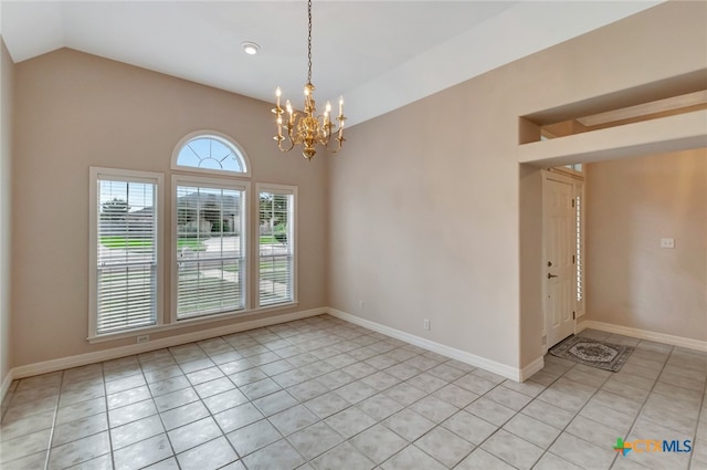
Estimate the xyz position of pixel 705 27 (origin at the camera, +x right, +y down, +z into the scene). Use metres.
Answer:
(2.44, -1.44, 2.16)

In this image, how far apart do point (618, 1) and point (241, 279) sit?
202 inches

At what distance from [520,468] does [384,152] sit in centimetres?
383

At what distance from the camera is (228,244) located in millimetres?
4652

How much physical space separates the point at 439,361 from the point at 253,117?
4.33 metres

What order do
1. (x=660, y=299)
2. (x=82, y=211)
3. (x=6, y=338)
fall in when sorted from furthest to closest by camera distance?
(x=660, y=299) > (x=82, y=211) > (x=6, y=338)

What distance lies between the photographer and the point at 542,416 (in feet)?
8.38

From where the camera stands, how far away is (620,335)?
4.48 metres

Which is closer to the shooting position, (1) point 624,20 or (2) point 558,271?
(1) point 624,20

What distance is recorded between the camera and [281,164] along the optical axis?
513 cm

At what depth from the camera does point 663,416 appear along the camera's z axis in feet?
8.31

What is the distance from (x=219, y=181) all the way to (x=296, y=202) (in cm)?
129

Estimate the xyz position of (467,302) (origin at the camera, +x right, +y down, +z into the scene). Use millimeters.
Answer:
(1320, 778, 3598)

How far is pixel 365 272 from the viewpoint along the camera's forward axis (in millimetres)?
4984

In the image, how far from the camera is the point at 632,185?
4434 mm

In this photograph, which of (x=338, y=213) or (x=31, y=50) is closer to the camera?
(x=31, y=50)

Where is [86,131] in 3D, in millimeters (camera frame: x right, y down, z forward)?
(-3050, -1187, 3562)

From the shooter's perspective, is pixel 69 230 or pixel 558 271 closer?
pixel 69 230

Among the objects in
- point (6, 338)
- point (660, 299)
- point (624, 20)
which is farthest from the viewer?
point (660, 299)

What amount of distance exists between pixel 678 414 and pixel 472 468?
1.99 m

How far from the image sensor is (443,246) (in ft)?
12.6

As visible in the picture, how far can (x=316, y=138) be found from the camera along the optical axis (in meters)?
2.72

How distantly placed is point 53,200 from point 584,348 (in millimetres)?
6497
